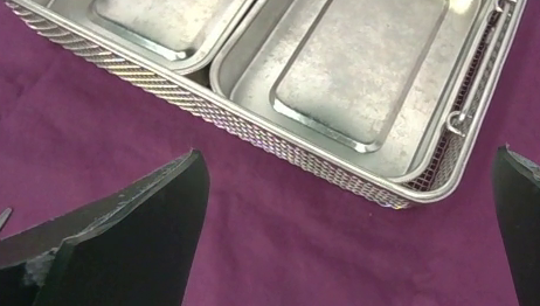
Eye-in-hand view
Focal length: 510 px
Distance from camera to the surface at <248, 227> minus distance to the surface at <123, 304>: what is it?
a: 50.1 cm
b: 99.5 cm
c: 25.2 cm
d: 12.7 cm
c
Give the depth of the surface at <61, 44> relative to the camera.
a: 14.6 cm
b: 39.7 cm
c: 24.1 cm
b
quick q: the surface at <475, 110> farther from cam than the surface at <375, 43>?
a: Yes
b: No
b
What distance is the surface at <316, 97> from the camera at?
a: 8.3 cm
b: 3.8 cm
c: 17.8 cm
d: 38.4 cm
d
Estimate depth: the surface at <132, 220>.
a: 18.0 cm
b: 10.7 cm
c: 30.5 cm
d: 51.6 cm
b
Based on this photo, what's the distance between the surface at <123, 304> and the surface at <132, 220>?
1.6 cm
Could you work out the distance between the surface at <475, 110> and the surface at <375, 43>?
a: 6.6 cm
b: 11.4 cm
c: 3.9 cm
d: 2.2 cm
b
